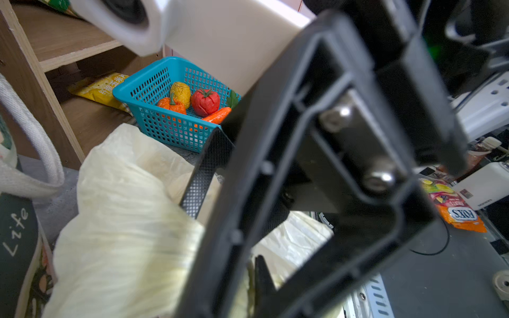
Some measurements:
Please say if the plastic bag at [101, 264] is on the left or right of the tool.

left

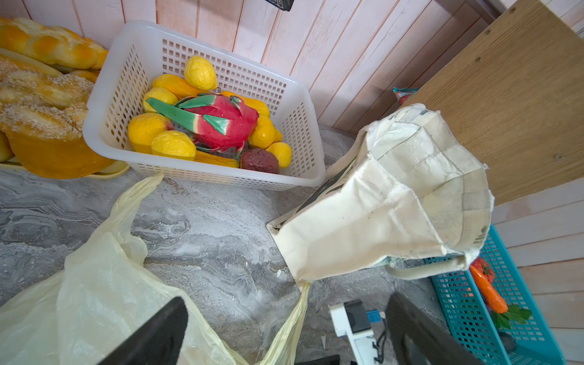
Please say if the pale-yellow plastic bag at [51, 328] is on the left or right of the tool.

left

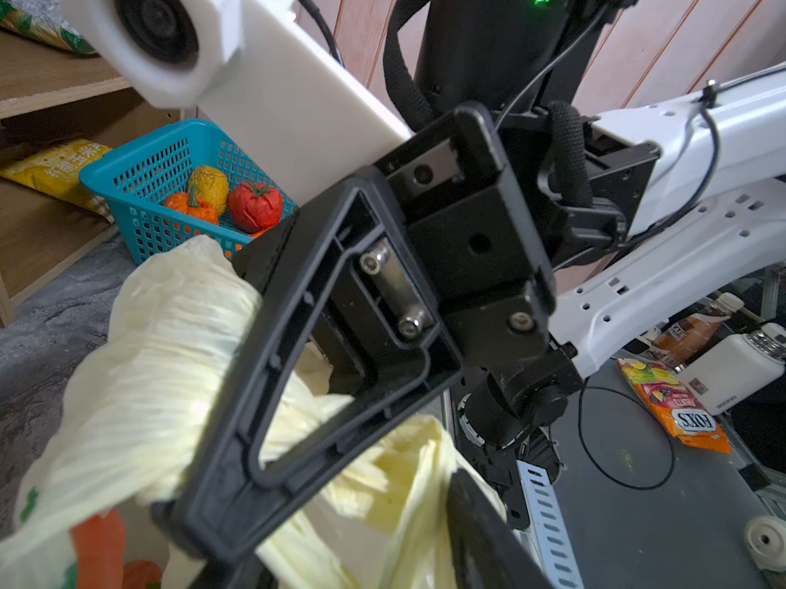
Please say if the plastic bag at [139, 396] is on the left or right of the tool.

left

